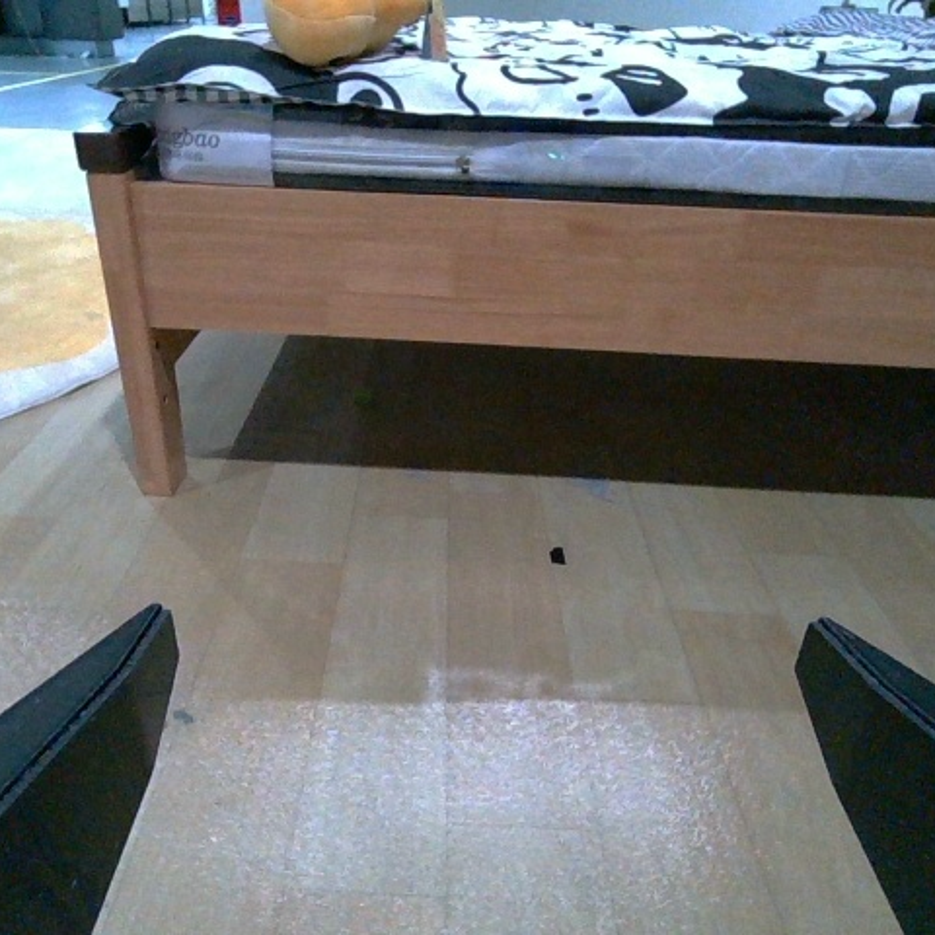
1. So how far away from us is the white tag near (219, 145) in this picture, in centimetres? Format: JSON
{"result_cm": 78.0}
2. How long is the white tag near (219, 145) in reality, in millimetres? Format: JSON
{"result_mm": 118}
